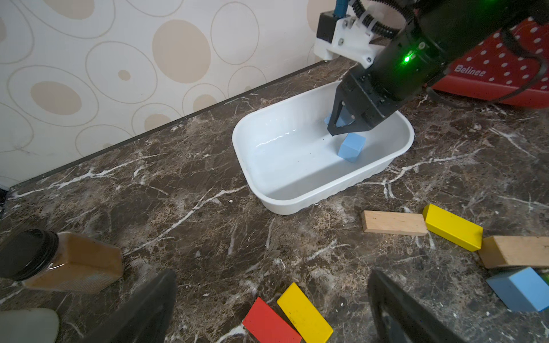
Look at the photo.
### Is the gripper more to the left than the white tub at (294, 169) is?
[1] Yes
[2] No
[1] Yes

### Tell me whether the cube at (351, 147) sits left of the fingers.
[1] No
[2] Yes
[1] No

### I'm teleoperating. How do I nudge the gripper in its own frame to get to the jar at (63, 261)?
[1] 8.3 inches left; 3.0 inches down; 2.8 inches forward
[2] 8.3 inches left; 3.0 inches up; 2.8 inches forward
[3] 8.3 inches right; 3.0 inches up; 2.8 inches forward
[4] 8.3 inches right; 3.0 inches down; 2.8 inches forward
[1] 8.3 inches left; 3.0 inches down; 2.8 inches forward

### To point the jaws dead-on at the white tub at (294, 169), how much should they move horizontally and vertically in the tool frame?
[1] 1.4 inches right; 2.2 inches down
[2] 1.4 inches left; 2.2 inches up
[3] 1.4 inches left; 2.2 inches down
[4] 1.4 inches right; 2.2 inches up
[1] 1.4 inches right; 2.2 inches down

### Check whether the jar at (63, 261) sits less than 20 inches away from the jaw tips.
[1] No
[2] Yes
[2] Yes

